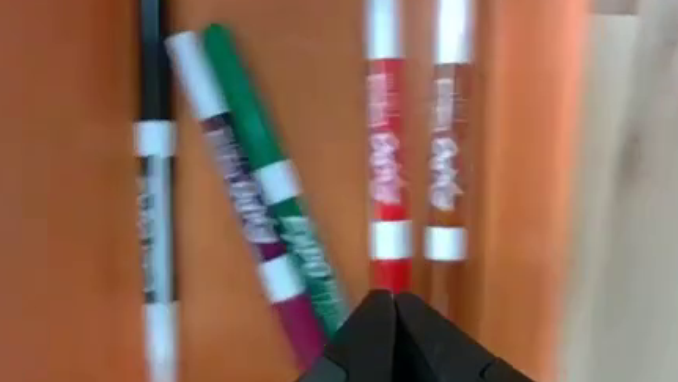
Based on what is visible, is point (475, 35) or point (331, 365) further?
point (475, 35)

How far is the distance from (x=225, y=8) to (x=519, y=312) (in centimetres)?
13.4

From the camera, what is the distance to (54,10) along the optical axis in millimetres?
139

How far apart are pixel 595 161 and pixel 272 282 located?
10.7 cm

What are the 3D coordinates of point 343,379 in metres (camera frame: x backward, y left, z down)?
(-0.065, -0.001, 0.025)

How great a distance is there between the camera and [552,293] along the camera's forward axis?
15.8 centimetres

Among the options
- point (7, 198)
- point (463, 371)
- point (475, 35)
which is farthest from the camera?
point (475, 35)

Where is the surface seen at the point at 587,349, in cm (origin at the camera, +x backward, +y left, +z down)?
(-15.7, -8.0, 5.1)

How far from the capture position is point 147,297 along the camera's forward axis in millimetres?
166

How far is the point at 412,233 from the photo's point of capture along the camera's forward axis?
15.7 centimetres

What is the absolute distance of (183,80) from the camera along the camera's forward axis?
0.544ft

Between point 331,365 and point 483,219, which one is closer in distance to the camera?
point 331,365

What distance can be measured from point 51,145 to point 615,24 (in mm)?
166

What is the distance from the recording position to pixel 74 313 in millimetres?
146

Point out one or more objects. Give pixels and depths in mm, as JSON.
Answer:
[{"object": "black marker", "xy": [151, 178], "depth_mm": 163}]

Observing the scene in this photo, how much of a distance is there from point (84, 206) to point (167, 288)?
1.43 inches

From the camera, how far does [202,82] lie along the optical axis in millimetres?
160

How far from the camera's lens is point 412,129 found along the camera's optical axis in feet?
0.513
